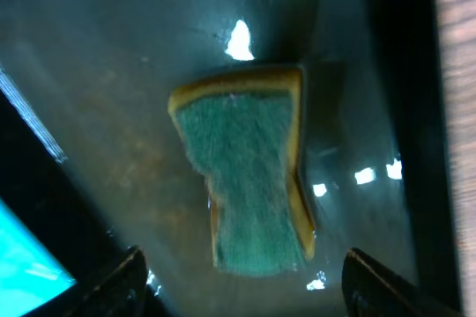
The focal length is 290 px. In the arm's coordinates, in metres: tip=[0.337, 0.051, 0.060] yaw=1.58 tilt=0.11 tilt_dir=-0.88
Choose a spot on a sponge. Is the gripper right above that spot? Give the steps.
Sponge: pixel (250, 176)
Going straight down, the gripper lands at: (250, 200)
Offset right in the picture ~ 0.000 m
Offset up in the picture ~ 0.012 m
Picture right, in the arm's axes = (cos(yaw), sin(yaw)) = (cos(1.58), sin(1.58)) = (-0.009, 1.000)
Picture up, in the arm's axes = (-sin(yaw), cos(yaw)) = (-1.000, -0.009)
Move = offset right * picture right + offset up * picture up = 0.000 * (-0.009, 1.000) + 0.012 * (-1.000, -0.009) = (-0.012, 0.000) m
Goal = tip + move = (0.337, 0.051) + (-0.012, 0.000) = (0.325, 0.051) m
Length of the move = sqrt((-0.012)**2 + 0.000**2) = 0.012 m
Lined up (within 0.02 m)? 0.012 < 0.02, so yes
